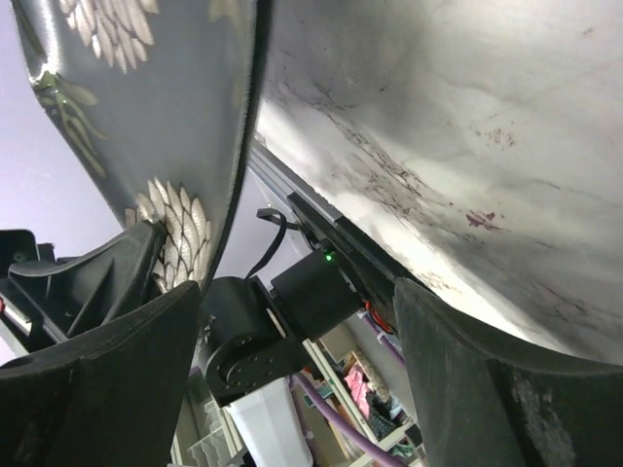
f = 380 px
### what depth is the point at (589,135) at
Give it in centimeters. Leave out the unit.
6.8

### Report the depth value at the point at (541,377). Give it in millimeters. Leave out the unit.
51

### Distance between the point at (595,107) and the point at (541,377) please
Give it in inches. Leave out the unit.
1.8

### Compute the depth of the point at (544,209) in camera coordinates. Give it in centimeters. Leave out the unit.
8.9

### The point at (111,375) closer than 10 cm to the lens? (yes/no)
yes

